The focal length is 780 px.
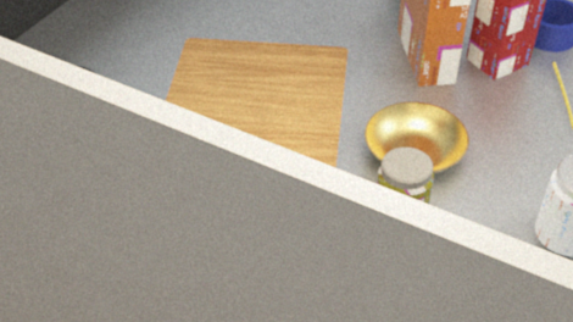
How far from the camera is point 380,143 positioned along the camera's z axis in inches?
46.58

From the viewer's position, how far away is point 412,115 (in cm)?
121.3

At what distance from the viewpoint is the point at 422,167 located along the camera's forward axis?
975 millimetres

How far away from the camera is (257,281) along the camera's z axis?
2.024 ft

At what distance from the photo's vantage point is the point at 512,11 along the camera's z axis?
1.213m

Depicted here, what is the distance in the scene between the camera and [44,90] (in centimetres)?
60.2

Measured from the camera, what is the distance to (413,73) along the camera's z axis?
1.314 m

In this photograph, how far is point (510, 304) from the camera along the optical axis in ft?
1.569
